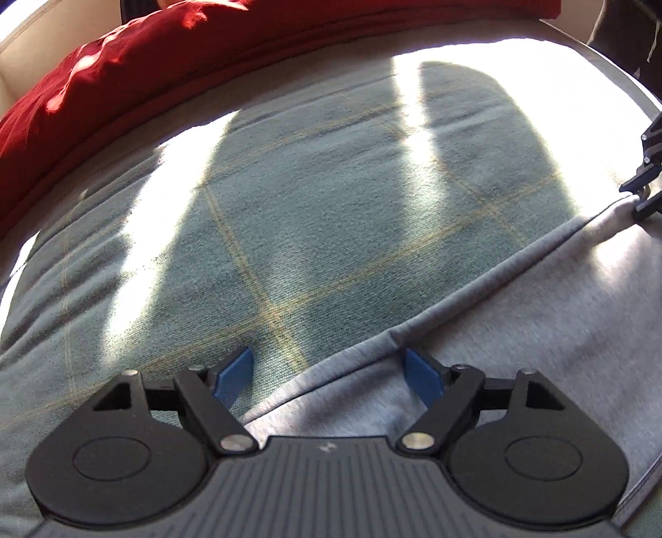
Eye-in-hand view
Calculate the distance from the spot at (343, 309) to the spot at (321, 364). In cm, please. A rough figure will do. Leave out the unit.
3
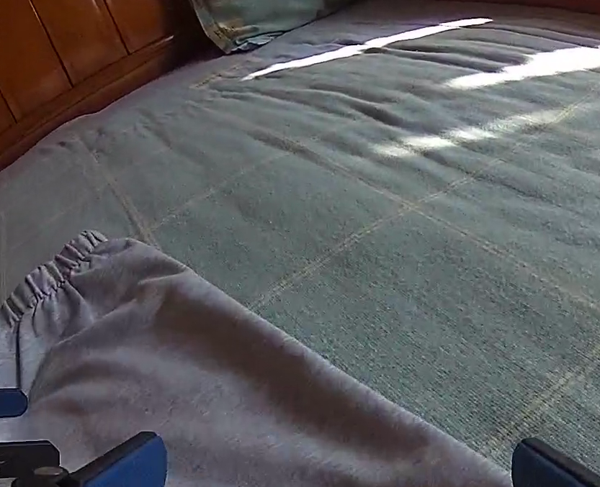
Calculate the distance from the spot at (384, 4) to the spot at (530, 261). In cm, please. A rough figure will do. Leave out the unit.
82
